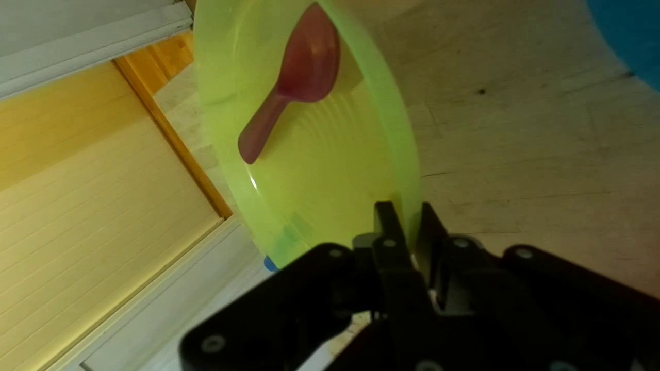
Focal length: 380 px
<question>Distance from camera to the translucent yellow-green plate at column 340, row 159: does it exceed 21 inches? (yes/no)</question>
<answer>No.</answer>
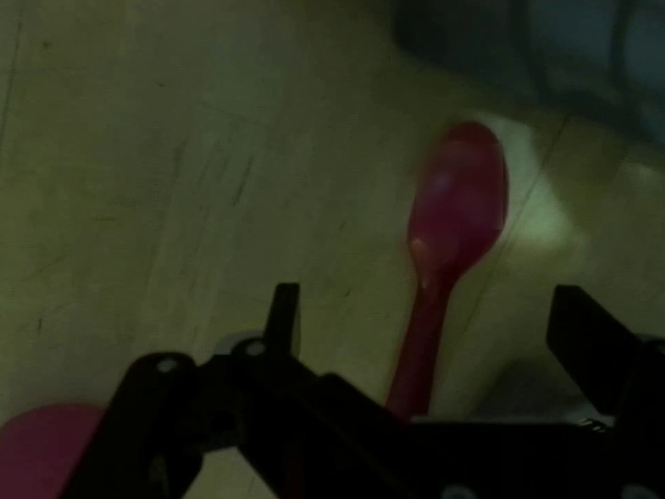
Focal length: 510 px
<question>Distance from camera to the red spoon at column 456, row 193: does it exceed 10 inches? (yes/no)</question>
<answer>No.</answer>
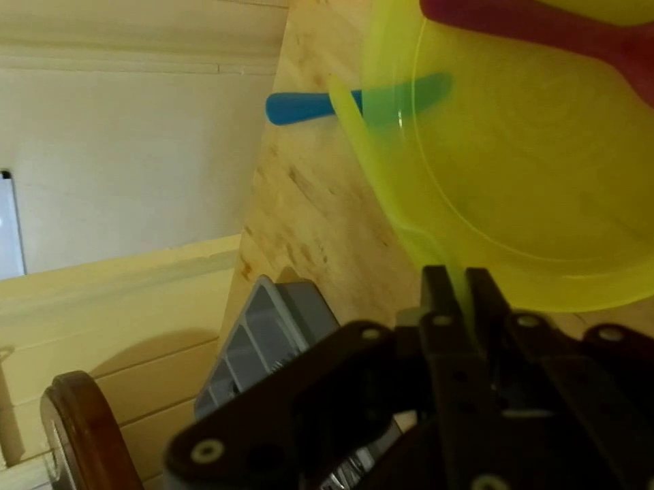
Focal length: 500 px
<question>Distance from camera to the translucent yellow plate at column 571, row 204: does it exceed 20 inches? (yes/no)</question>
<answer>No.</answer>
